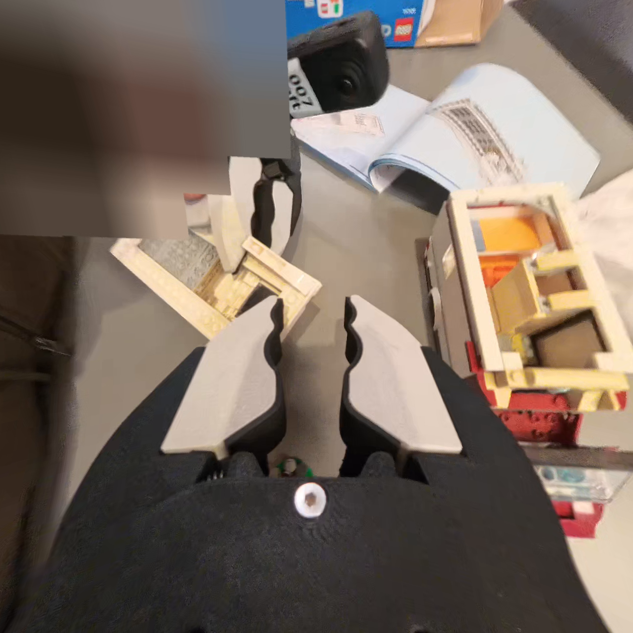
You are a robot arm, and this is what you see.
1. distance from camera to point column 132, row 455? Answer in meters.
It's about 0.061 m away.
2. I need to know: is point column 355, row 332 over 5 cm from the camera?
yes
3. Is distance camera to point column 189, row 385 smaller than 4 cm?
no
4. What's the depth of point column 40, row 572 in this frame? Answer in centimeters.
Maybe 17.9 cm.
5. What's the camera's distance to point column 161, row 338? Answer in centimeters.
I'd say 23.1 cm.
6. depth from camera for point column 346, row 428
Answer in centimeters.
Roughly 7.5 cm.
